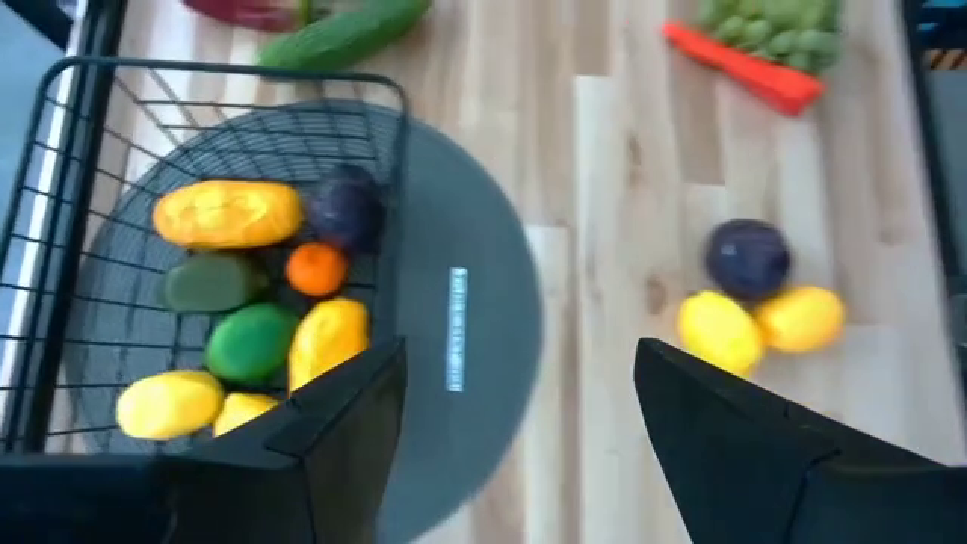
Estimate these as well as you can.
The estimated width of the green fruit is five centimetres.
